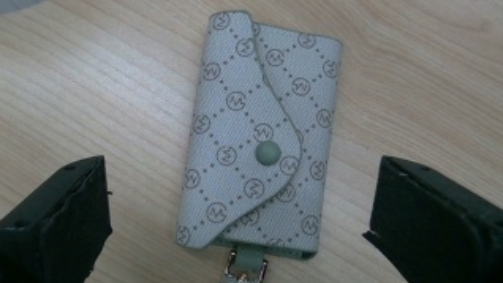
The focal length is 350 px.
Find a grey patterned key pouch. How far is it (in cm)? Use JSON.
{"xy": [260, 141], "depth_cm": 14.6}
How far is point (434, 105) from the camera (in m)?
0.18
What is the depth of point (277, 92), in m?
0.15
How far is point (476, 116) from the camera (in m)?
0.18
